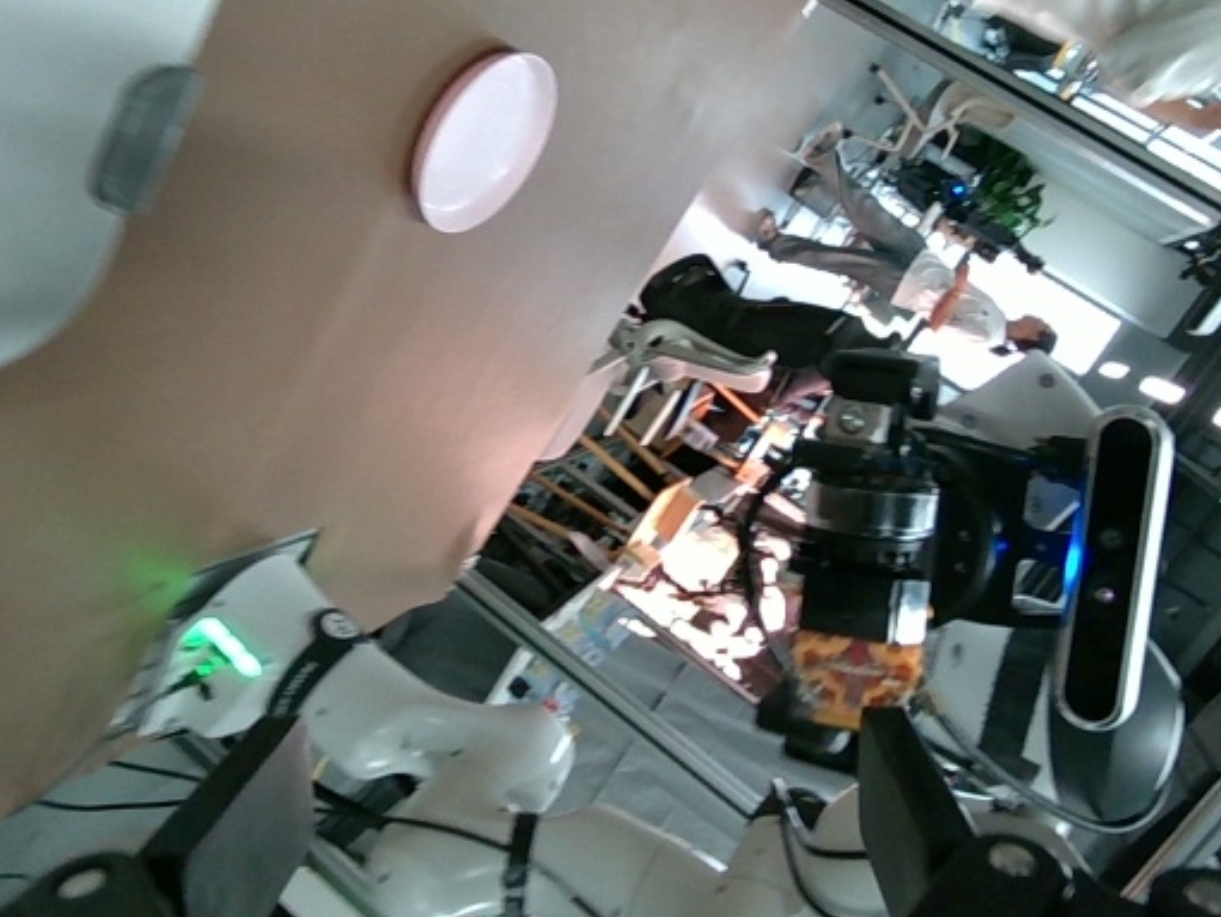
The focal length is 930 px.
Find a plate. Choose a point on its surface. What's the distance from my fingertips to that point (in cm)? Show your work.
Where the fingertips would meet: pixel (591, 729), depth ≈ 16.4 cm
Plate: pixel (484, 135), depth ≈ 87.3 cm
Forward = object depth - fingertip depth = 87.3 - 16.4 = 70.9 cm
Right of the fingertips ≈ -14.4 cm
Down from the fingertips ≈ -29.2 cm
Total distance = √(forward² + right² + down²) = √(70.9² + (-14.4)² + (-29.2)²) = 78.0 cm
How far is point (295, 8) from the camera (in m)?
0.604
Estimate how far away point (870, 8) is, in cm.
136.3
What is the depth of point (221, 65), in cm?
58.1
